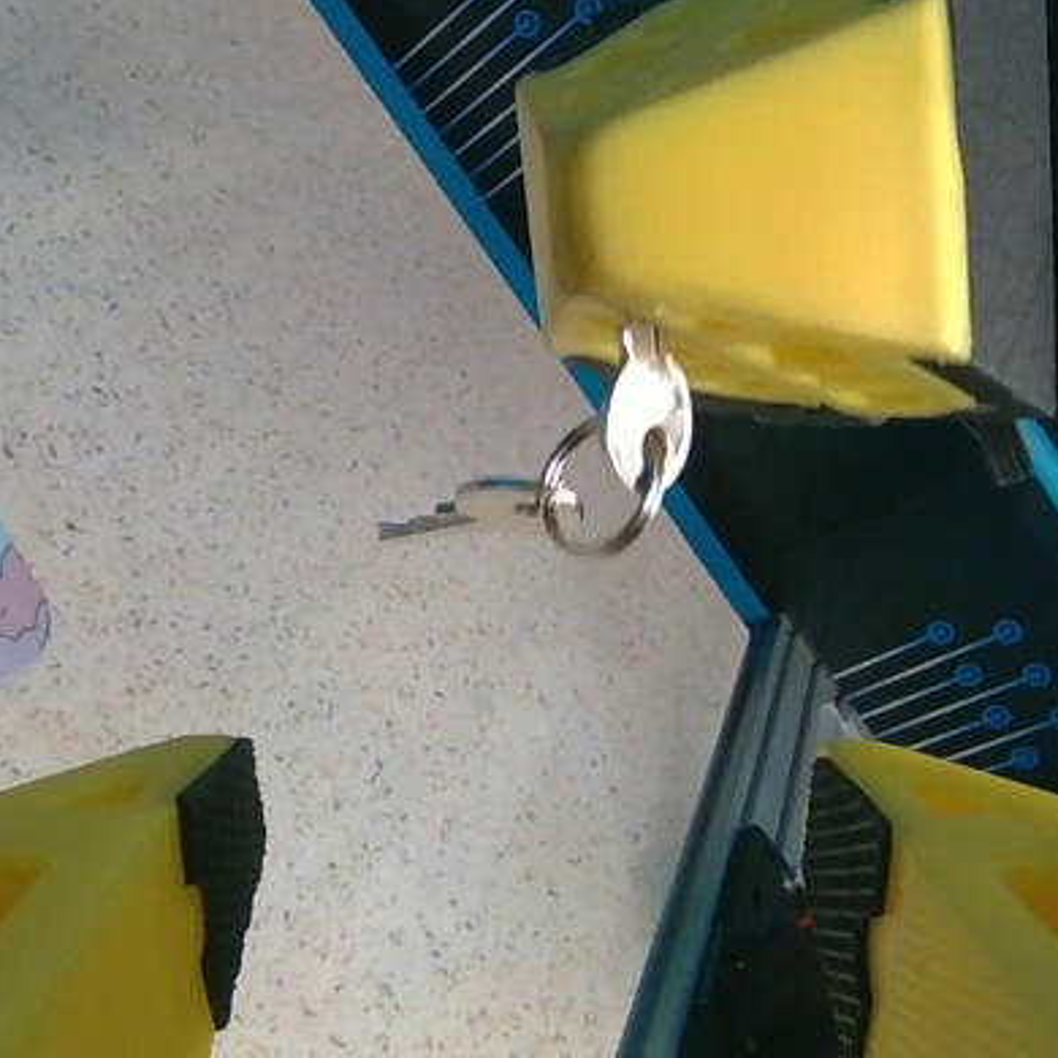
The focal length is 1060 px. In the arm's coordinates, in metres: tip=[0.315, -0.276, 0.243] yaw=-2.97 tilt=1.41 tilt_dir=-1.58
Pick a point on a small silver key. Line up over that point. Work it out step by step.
Small silver key: at (641, 410)
Going straight down, the gripper lands: left of the picture
Gap right in the picture ~ -0.006 m, after correcting for the viewing angle (in raw pixels, the point is right of the landing spot)
Gap up in the picture ~ 0.031 m
Picture right, in the arm's axes = (cos(yaw), sin(yaw)) = (cos(-2.97), sin(-2.97)) = (-0.985, -0.171)
Picture up, in the arm's axes = (-sin(yaw), cos(yaw)) = (0.171, -0.985)
Move = gap right * picture right + gap up * picture up = -0.006 * (-0.985, -0.171) + 0.031 * (0.171, -0.985) = (0.011, -0.030) m
Goal = tip + move = (0.315, -0.276) + (0.011, -0.030) = (0.326, -0.306) m
Length of the move = sqrt(0.011**2 + (-0.030)**2) = 0.032 m
Lined up already (within 0.02 m)? 0.032 >= 0.02, so no
